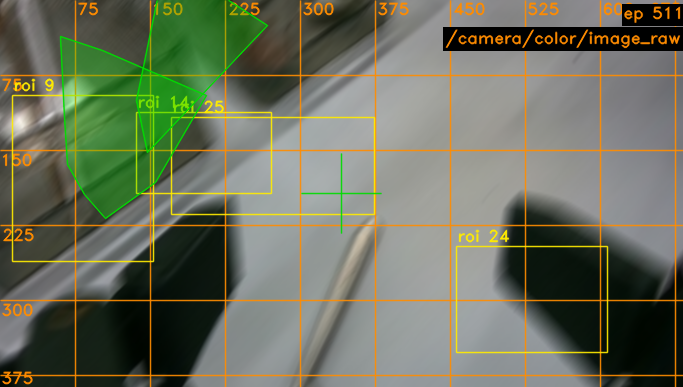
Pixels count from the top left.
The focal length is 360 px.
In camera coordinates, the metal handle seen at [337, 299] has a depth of 18.8 centimeters.
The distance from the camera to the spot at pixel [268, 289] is 19.1 centimeters.
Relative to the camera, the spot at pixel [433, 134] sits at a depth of 24.8 centimeters.
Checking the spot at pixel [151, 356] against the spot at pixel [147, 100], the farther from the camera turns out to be the spot at pixel [147, 100].
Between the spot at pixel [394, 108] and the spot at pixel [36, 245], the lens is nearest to the spot at pixel [36, 245].
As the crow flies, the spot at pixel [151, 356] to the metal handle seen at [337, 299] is 13.0 centimeters.
